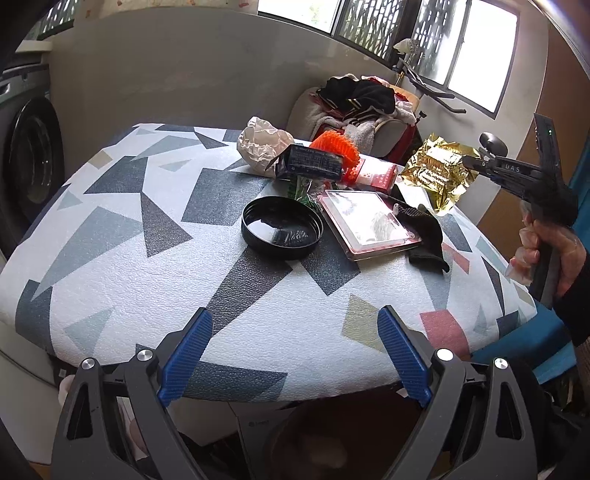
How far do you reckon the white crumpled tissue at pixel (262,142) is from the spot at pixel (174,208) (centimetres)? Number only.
20.2
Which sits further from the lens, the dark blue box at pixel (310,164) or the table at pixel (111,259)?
dark blue box
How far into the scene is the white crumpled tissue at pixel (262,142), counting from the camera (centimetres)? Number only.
37.1
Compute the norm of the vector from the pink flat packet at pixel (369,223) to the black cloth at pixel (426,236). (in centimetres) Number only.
12.1
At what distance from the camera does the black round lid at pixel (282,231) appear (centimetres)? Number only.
26.3
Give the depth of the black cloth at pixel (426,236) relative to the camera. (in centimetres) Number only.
32.1
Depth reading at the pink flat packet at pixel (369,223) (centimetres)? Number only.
28.4
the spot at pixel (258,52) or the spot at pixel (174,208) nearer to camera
spot at pixel (174,208)
